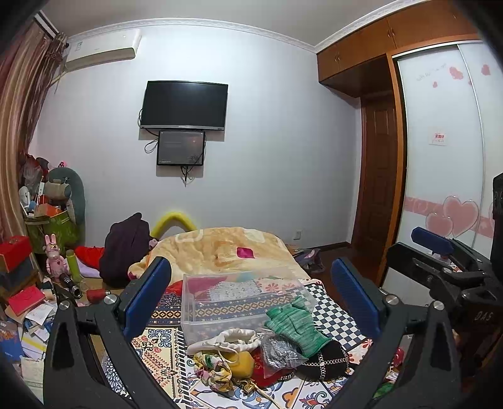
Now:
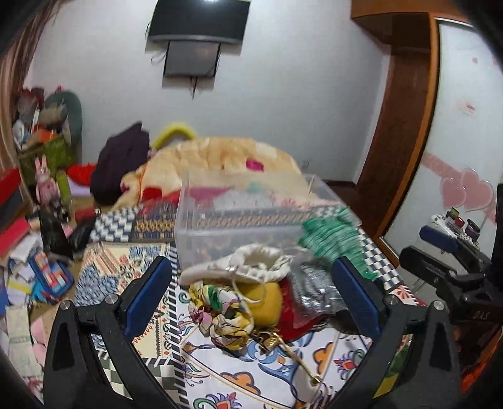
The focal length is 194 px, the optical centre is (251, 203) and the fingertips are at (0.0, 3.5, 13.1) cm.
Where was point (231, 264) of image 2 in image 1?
[217, 341]
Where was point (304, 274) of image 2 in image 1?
[271, 344]
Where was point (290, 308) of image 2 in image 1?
[261, 366]
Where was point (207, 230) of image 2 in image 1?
[203, 321]
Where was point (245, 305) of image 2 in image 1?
[226, 363]
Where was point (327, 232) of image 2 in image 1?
[284, 316]
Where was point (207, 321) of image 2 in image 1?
[206, 375]
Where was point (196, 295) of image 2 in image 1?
[198, 361]
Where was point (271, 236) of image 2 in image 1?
[253, 320]
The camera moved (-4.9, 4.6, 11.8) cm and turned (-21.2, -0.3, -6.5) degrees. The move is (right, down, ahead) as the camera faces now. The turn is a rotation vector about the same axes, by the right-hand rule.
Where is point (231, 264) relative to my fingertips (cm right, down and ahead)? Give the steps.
In image 1: (217, 341)
Lens distortion: too large to triangulate
Depth ≈ 16.5 cm
Right of the camera ≈ -1.8 cm
Down from the camera ≈ 5.4 cm
From the fingertips = (right, down, depth) − fingertips = (-1.8, 5.4, 16.5) − (0.0, 3.5, 13.1) = (-1.8, 1.9, 3.4) cm
Between the fingers? no
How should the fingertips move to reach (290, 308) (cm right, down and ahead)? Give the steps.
In image 1: (261, 366)
Lens distortion: too large to triangulate
Depth ≈ 18.3 cm
Right of the camera ≈ 4.1 cm
Down from the camera ≈ 11.3 cm
From the fingertips = (right, down, depth) − fingertips = (4.1, 11.3, 18.3) − (0.0, 3.5, 13.1) = (4.1, 7.8, 5.2) cm
Between the fingers? no
